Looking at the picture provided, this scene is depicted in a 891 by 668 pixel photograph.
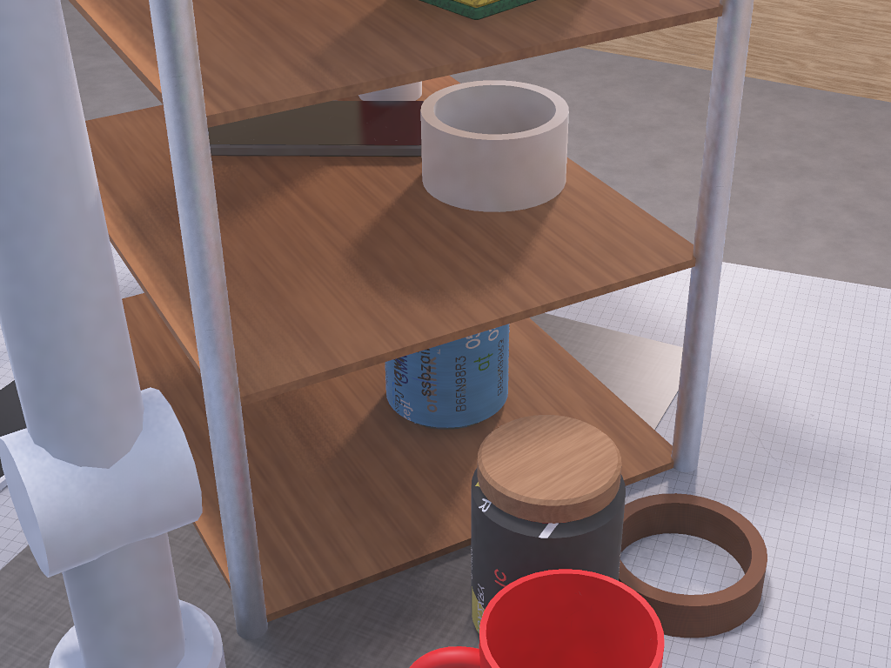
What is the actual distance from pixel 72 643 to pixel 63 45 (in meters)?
0.32

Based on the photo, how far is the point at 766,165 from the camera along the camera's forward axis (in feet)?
9.00

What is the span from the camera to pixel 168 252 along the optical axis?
76.0cm

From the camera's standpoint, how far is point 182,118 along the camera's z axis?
21.45 inches

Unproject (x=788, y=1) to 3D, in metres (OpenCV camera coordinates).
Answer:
(0.792, -0.768, 3.011)

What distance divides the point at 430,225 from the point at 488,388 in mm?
124

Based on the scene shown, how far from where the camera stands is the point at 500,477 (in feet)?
2.12

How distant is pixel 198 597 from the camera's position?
0.74 m

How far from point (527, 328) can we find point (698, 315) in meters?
0.21

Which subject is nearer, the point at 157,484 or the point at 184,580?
the point at 157,484

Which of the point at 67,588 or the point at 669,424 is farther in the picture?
the point at 669,424

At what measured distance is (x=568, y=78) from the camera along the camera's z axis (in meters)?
3.15

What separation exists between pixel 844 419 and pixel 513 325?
0.24 metres

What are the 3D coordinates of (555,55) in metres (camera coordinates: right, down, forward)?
(0.277, -0.701, 3.283)

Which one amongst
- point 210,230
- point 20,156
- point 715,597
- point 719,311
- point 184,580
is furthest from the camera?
point 719,311

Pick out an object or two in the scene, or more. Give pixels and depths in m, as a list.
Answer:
- jar [544,504]: 0.632 m

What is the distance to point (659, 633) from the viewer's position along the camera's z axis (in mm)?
596

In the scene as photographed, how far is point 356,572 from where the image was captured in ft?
2.45
